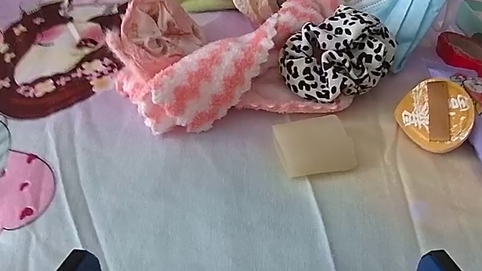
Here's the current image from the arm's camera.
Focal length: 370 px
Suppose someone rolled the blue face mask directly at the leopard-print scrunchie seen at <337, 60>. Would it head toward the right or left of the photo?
left
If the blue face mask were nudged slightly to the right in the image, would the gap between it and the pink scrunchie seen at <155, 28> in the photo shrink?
no
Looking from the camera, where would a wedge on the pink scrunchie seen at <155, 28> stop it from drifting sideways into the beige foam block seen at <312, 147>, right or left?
right
